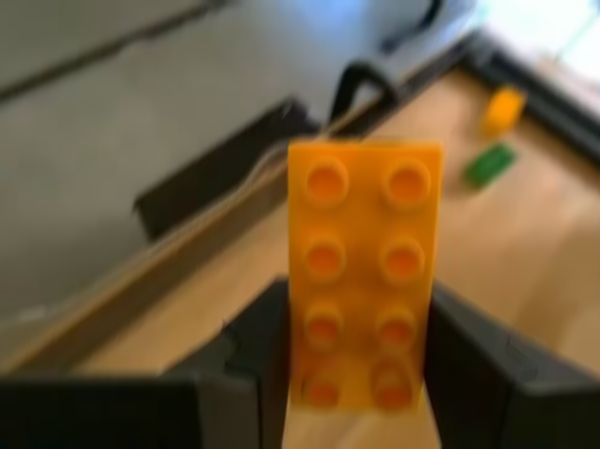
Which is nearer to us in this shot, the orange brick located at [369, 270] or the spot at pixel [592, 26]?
The orange brick located at [369, 270]
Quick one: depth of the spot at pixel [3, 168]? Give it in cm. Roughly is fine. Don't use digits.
One hundred thirty-three centimetres
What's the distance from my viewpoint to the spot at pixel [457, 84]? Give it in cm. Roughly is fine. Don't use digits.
Fifty-three centimetres
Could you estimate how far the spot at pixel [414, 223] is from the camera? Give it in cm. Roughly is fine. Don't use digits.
Eight centimetres
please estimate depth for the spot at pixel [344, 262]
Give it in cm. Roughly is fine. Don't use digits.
Eight centimetres
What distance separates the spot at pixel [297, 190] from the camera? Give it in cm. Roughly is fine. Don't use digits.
Eight centimetres
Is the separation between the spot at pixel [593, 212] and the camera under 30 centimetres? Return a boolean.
False
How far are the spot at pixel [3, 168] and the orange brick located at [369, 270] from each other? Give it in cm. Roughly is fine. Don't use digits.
One hundred fifty-eight centimetres
